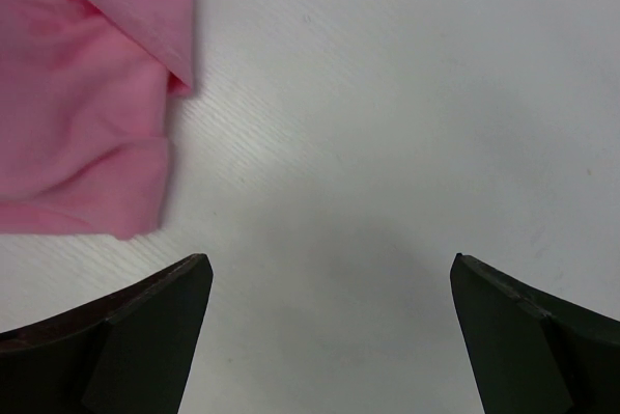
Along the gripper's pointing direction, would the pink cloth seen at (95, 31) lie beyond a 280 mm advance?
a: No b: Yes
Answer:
a
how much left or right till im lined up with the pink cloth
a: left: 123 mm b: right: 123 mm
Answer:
a
